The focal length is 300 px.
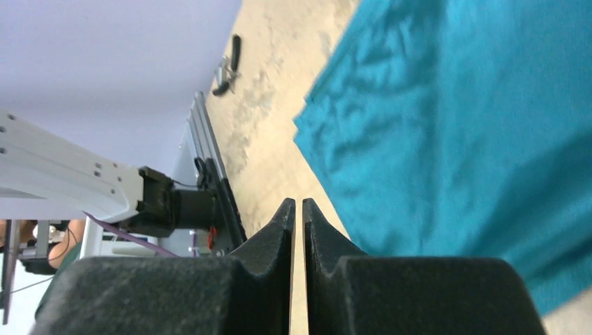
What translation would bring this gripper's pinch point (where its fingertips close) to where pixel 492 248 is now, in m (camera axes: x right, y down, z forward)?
(0.106, 0.027, 0.015)

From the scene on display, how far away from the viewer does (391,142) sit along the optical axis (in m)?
0.232

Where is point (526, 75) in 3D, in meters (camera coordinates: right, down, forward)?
(0.123, -0.053, 0.164)

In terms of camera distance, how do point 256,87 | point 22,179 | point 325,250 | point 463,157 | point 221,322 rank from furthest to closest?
point 256,87 > point 22,179 > point 463,157 > point 325,250 > point 221,322

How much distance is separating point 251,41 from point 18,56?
39.1 cm

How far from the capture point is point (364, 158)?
9.97 inches

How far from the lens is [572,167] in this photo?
5.57 inches

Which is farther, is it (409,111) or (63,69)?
(63,69)

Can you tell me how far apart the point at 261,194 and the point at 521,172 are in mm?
293

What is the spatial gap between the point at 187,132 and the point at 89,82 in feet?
0.672

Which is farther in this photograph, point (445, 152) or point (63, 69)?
point (63, 69)

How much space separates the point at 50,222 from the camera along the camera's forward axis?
3.334ft

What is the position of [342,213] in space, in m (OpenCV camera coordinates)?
(0.035, 0.035, 0.266)

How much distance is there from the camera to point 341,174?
273 millimetres

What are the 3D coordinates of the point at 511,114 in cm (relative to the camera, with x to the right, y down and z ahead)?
(11.7, -3.3, 16.8)

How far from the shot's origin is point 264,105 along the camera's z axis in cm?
41.2

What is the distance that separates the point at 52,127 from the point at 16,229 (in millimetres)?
727

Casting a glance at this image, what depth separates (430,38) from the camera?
0.702 feet

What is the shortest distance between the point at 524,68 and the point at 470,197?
77mm

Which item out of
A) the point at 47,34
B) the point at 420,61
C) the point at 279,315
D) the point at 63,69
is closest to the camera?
the point at 279,315

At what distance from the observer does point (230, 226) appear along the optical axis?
1.452 ft

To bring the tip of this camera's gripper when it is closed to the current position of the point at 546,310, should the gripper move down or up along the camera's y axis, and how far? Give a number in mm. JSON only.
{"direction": "down", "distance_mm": 53}

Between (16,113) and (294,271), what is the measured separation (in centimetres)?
60.7

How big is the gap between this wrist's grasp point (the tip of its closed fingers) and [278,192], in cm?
21.5

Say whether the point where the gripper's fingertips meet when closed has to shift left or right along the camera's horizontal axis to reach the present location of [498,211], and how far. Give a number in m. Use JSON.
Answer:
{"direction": "right", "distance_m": 0.109}

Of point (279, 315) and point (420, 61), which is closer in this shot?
point (279, 315)

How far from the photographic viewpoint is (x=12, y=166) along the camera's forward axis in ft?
0.879
